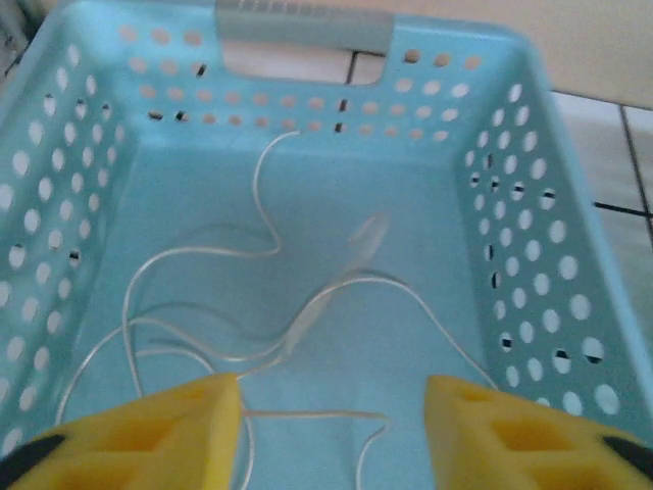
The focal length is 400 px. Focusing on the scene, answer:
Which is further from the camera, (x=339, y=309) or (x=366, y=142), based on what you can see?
(x=366, y=142)

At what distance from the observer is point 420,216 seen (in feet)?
0.74

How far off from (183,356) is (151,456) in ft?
0.42

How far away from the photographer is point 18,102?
14.4cm

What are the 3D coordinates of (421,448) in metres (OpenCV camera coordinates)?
(0.042, 0.086, 0.172)

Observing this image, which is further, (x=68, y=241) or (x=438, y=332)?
(x=438, y=332)

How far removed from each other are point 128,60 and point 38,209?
3.33 inches

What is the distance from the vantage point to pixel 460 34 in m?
0.18

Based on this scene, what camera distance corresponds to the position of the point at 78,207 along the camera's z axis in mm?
178

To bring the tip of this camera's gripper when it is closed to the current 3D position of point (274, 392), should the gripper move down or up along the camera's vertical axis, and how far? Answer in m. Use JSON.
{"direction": "down", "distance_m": 0.030}

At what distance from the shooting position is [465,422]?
70 mm

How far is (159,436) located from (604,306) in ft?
0.43

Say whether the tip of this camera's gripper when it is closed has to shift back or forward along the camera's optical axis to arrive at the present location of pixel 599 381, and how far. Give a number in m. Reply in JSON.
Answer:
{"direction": "forward", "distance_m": 0.031}

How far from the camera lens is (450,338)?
0.20m

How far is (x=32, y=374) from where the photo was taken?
0.499 feet

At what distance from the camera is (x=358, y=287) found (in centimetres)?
20.4

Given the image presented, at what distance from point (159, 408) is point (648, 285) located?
0.26 metres

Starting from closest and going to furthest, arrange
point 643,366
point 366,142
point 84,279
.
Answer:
point 643,366 < point 84,279 < point 366,142

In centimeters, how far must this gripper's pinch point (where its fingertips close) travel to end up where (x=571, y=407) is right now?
9.4

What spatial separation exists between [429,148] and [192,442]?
21.0 cm

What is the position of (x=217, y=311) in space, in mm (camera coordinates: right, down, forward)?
(-51, 31, 191)

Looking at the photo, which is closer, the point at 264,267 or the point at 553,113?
the point at 553,113

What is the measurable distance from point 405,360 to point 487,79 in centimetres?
14.1

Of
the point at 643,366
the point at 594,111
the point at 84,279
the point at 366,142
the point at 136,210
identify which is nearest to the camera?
the point at 643,366

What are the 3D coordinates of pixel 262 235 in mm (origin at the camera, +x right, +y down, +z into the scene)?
(-33, -6, 213)

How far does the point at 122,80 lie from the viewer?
19.8cm

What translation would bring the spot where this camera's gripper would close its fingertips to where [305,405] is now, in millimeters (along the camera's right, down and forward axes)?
(-10, 35, 82)
